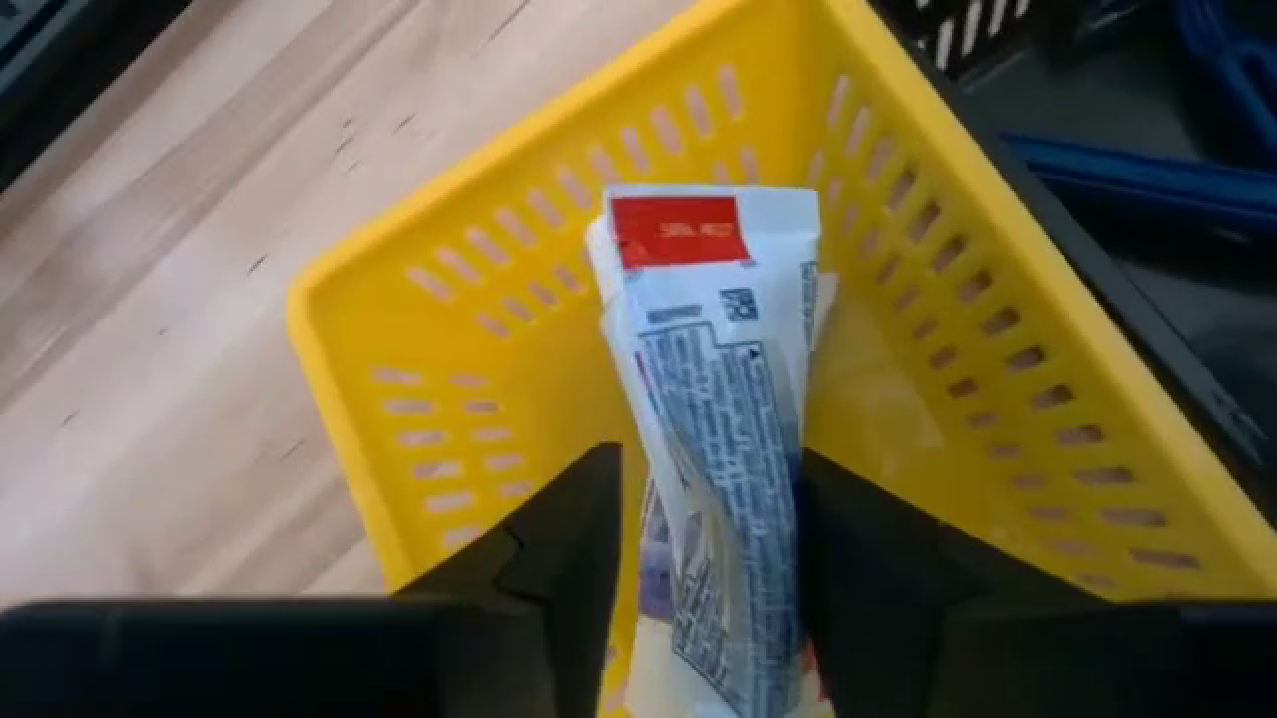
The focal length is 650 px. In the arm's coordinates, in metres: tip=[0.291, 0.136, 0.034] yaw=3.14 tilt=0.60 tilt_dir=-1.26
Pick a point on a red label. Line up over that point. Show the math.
Red label: pixel (679, 230)
Spot straight below the gripper: (703, 477)
Offset right in the image ≈ 0.001 m
Offset up in the image ≈ 0.032 m
Image right, in the arm's axes = (cos(yaw), sin(yaw)) = (cos(3.14), sin(3.14)) = (-1.000, 0.002)
Image up, in the arm's axes = (-sin(yaw), cos(yaw)) = (-0.002, -1.000)
Move = offset right × image right + offset up × image up = 0.001 × (-1.000, 0.002) + 0.032 × (-0.002, -1.000) = (-0.001, -0.032) m
Goal = tip + move = (0.291, 0.136) + (-0.001, -0.032) = (0.290, 0.104) m
Length of the move = √((-0.001)² + (-0.032)²) = 0.032 m
Lined up before the move (within 0.02 m)? 0.032 ≥ 0.02, so no
